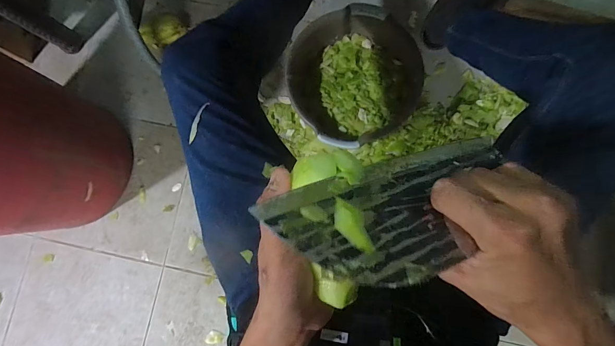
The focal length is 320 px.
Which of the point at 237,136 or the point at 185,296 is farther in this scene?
the point at 185,296

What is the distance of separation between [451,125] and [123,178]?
938mm

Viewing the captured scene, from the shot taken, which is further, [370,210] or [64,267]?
[64,267]

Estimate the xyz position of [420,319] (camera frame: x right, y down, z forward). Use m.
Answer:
(0.107, 0.138, 0.297)

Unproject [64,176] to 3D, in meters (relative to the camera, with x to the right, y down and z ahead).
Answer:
(-0.523, 0.008, 0.714)

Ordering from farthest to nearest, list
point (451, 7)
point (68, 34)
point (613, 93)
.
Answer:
point (68, 34), point (451, 7), point (613, 93)

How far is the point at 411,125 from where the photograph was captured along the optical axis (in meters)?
0.889

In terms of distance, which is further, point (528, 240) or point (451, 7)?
point (451, 7)

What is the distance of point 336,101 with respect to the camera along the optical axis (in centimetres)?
87.6

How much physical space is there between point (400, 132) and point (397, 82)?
136mm

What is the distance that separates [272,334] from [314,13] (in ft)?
3.245

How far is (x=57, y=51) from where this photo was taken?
101.7 centimetres

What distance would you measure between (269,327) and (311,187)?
0.361 ft

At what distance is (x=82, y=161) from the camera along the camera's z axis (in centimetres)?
75.1

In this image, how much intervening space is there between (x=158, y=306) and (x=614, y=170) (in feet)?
3.281

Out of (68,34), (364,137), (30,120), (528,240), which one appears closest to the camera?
(528,240)

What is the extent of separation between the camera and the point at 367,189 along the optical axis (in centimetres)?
20.7

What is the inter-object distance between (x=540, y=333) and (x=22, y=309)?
4.049ft

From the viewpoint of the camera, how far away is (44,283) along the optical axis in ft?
3.054

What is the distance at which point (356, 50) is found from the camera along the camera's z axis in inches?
35.65

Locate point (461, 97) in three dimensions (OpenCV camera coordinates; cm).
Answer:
(44.5, -21.8, 91.4)

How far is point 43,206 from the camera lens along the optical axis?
71.6cm

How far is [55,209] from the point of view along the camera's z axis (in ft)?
2.463
